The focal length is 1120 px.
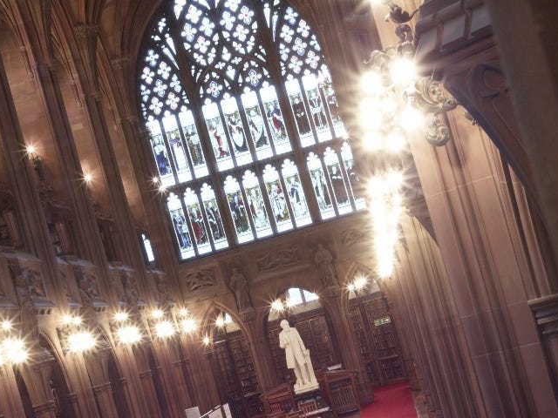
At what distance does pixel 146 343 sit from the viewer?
2392 centimetres

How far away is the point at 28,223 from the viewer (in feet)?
58.7

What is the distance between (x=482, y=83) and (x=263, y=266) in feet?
87.3

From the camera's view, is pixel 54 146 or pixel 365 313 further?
pixel 365 313

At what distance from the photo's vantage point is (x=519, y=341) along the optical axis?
750cm

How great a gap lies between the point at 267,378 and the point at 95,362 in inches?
464

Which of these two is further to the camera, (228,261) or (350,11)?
(228,261)

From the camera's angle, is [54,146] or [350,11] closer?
[350,11]

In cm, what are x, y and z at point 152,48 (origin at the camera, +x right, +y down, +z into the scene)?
(-364, -461, 3207)

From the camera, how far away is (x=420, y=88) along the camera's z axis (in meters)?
5.74

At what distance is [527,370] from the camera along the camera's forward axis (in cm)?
747

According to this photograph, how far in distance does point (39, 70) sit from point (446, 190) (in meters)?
16.6

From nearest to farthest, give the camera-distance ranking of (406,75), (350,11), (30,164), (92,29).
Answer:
(406,75)
(350,11)
(30,164)
(92,29)

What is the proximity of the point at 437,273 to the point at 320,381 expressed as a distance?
1477 cm

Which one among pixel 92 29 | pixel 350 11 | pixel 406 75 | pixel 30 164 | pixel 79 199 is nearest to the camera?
pixel 406 75

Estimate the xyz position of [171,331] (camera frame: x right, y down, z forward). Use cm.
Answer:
(-256, 291, 2662)

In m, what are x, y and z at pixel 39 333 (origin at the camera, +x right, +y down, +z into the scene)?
(-3.56, 1.85, 16.56)

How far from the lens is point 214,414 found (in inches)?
704

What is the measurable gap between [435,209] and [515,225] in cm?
85

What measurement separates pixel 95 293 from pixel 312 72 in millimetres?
12671

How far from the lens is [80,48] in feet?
91.7

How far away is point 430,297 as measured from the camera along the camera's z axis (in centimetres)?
1313

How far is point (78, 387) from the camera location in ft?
59.4
